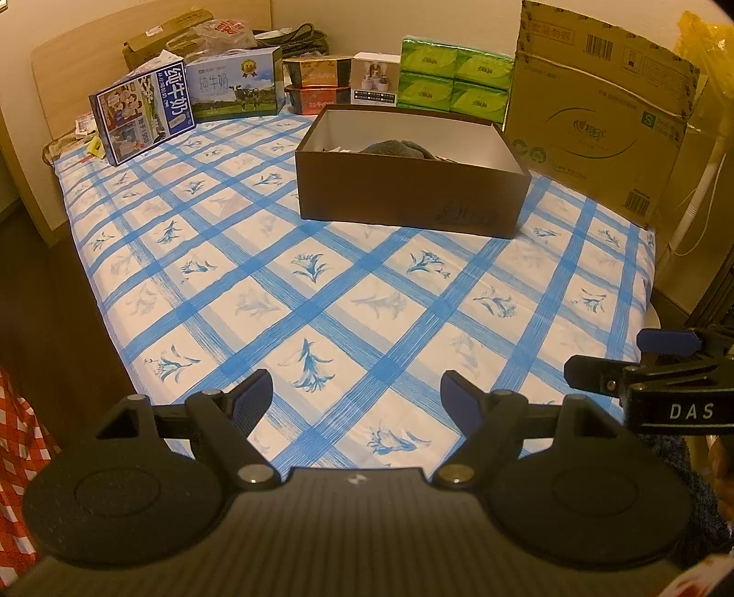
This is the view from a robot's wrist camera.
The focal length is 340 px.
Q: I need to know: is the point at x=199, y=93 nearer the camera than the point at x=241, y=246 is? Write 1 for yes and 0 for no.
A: 0
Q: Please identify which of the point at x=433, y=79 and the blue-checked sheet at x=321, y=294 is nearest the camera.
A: the blue-checked sheet at x=321, y=294
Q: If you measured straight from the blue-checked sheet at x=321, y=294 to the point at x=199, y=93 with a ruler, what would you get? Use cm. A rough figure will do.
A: roughly 83 cm
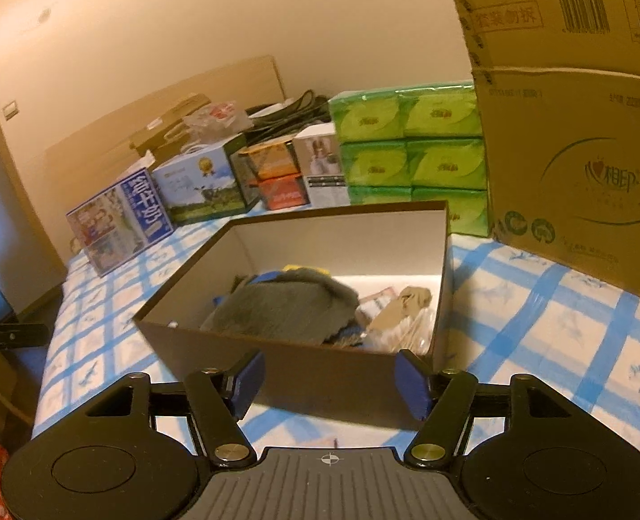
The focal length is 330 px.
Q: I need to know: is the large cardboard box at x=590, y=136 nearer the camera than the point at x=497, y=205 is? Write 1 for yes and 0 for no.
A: 1
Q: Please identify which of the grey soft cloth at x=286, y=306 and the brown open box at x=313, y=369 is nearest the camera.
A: the brown open box
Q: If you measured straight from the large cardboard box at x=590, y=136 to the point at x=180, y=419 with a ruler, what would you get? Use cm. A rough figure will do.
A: roughly 57 cm
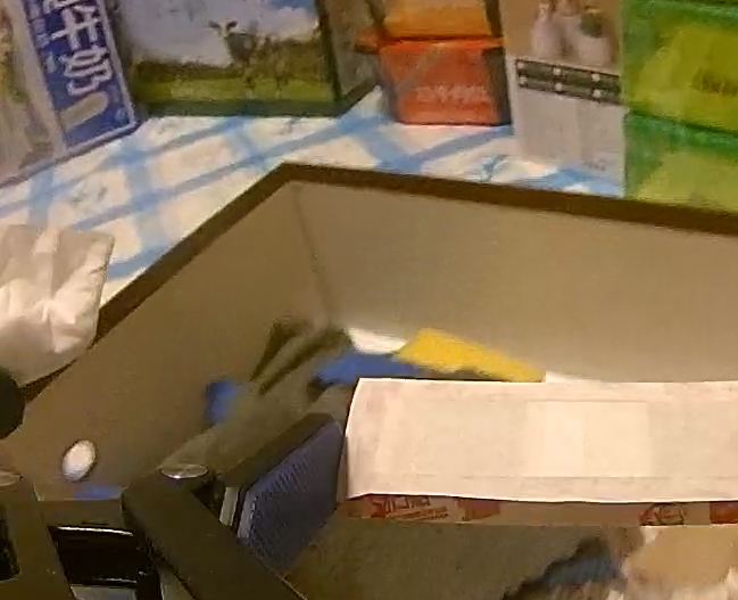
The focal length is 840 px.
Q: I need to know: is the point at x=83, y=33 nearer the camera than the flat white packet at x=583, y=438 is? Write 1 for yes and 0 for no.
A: 0
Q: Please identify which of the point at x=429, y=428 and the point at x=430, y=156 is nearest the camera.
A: the point at x=429, y=428
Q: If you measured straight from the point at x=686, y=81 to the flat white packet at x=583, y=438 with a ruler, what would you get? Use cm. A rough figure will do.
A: roughly 42 cm
